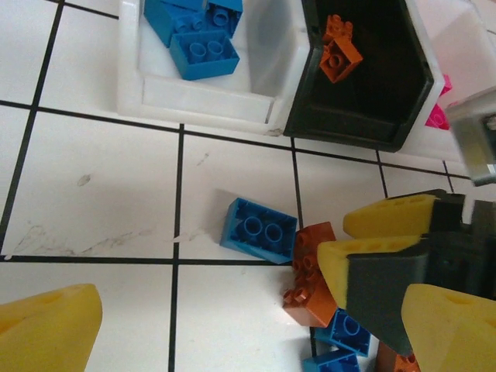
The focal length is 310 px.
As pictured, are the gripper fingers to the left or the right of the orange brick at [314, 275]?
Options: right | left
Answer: left
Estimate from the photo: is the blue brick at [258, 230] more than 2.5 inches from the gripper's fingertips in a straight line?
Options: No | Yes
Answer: Yes
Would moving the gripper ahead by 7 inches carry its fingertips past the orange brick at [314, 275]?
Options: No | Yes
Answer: Yes
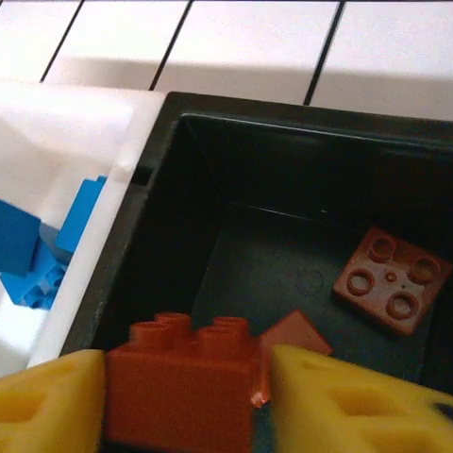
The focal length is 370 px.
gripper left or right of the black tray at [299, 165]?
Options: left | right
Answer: left
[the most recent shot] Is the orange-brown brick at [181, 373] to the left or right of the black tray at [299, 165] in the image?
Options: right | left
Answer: left
